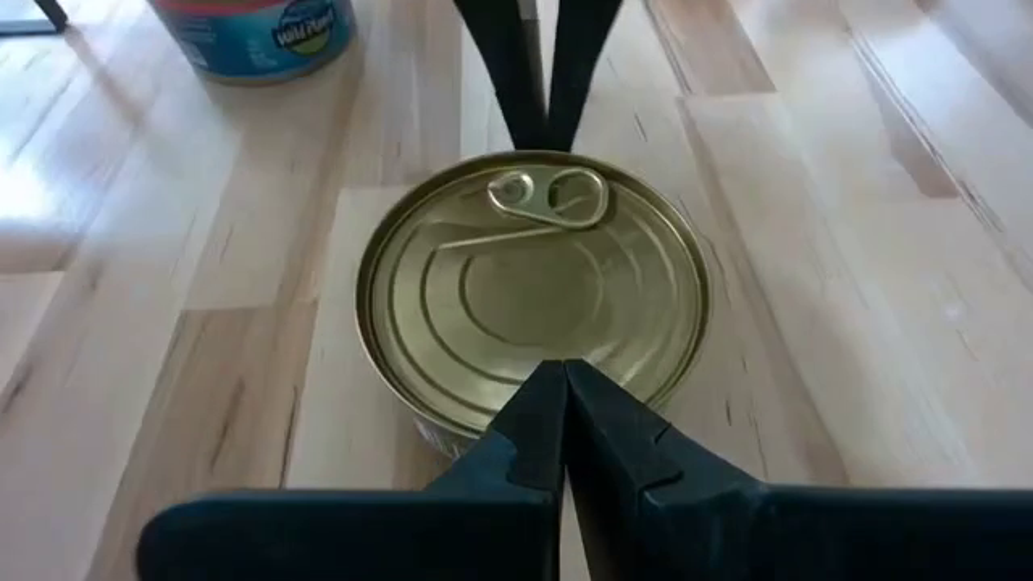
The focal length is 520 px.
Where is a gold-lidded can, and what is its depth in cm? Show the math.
Location: (533, 259)
Edges: (361, 331), (700, 251)
Size in pixels = sqrt((700 - 361)**2 + (331 - 251)**2) = 348 px
Real size ~ 8.6 cm
Depth = focal length * real size / size in pixels = 520 * 8.6 / 348 = 12.9 cm
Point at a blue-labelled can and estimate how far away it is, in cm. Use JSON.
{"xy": [252, 41], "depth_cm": 21.3}
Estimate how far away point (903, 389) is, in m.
0.144
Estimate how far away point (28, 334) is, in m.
0.160
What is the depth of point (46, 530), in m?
0.129
